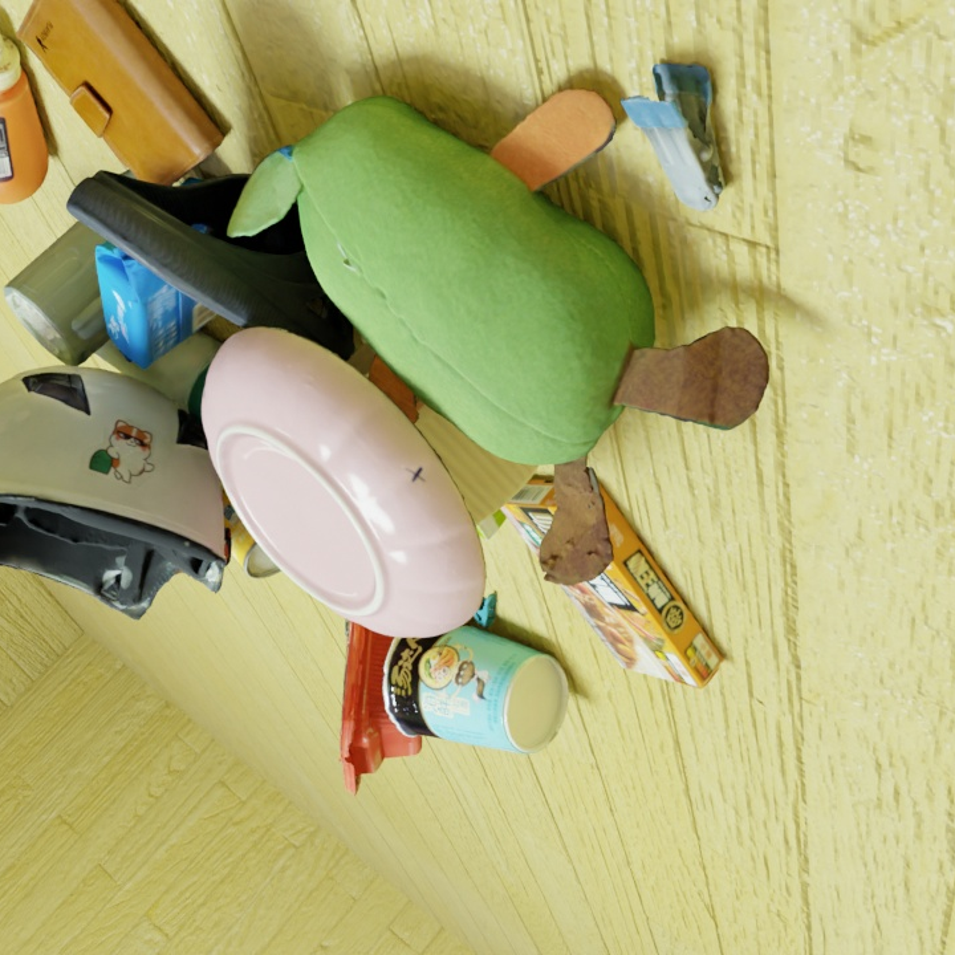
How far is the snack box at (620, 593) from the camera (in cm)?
74.4
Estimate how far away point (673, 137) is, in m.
0.428
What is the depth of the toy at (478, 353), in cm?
54.4
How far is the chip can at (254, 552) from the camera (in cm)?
100.4
